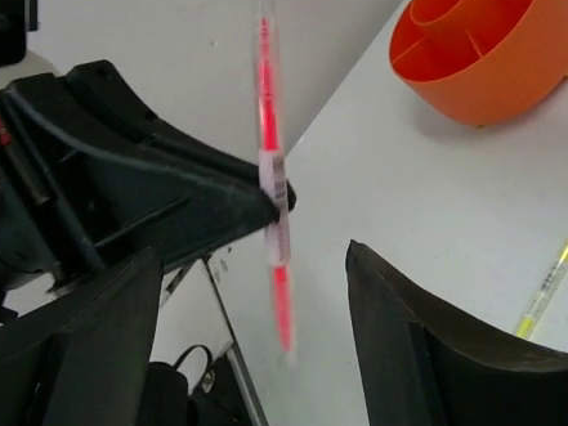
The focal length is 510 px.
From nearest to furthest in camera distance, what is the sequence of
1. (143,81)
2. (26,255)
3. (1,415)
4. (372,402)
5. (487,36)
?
(1,415), (372,402), (26,255), (487,36), (143,81)

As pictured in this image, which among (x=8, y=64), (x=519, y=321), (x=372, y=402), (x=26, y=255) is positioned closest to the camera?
(x=372, y=402)

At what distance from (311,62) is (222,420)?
1.559ft

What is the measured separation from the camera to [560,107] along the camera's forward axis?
42.8cm

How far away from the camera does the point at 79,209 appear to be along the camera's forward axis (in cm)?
21.2

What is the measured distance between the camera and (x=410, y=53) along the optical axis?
18.07 inches

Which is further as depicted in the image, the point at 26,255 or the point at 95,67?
the point at 26,255

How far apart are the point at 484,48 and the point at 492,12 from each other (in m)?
0.029

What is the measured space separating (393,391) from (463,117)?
403 millimetres

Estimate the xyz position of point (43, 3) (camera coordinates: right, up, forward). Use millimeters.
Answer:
(-283, 247, 577)

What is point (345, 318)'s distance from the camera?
513 millimetres

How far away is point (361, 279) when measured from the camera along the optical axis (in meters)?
0.129

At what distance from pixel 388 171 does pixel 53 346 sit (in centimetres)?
50.6

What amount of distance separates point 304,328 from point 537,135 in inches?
11.69

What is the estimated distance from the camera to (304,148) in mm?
707

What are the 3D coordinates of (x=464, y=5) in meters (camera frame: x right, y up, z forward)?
(0.141, 0.162, 0.391)

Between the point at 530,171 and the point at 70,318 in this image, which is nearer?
the point at 70,318

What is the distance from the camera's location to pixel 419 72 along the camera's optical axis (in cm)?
46.2

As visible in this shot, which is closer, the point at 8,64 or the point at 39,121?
the point at 39,121

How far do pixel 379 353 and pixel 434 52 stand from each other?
0.405 metres

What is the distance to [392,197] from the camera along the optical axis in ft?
1.756

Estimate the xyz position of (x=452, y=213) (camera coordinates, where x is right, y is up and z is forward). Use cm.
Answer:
(15.4, 0.0, 46.8)

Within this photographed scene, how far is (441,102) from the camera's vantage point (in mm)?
444
